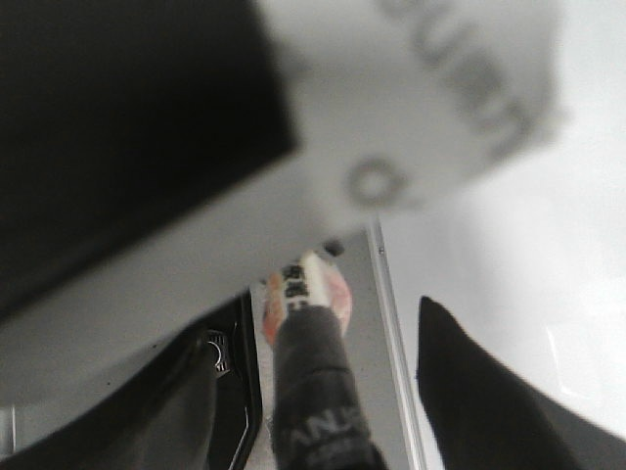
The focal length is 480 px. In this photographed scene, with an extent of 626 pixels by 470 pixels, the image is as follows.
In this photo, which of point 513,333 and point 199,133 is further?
point 513,333

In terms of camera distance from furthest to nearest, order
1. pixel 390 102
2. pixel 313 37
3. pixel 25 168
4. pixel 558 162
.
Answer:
pixel 558 162
pixel 390 102
pixel 313 37
pixel 25 168

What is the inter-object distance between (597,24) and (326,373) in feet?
0.866

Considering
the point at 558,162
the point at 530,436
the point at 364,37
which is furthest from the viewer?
the point at 558,162

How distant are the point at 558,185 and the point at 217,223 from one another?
226mm

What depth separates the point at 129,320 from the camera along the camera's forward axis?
0.126m

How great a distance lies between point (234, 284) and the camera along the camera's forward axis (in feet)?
0.432

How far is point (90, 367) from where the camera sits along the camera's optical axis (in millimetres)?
136

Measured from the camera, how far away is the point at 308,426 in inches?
3.01

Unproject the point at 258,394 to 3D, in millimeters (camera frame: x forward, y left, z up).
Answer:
(1014, 108, -357)

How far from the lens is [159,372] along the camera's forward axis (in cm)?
8.8

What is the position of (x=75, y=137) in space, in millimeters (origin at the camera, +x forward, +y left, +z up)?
(108, 52, 19)

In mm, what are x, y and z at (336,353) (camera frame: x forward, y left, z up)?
(93, -5, -25)

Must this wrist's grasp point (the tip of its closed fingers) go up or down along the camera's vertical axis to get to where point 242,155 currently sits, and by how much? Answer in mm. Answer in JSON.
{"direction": "up", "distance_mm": 49}

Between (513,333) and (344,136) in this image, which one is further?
(513,333)

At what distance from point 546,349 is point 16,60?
0.952 feet

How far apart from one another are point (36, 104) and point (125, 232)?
1.32 inches

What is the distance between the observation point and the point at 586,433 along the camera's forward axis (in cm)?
6.8

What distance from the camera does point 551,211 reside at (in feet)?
0.921

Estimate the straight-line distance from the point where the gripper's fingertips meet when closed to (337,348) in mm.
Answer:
22

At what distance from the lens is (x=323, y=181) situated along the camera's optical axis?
14.7 cm

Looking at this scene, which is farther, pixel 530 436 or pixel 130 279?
pixel 130 279

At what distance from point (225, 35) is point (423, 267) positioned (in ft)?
0.929

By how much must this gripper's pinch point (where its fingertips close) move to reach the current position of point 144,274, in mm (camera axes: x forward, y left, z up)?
(5, 45, 19)

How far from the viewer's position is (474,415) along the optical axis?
8.2 cm

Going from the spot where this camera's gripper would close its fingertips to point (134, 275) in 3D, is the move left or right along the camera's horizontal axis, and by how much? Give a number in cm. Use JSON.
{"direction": "left", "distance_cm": 4.7}

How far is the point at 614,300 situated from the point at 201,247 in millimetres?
227
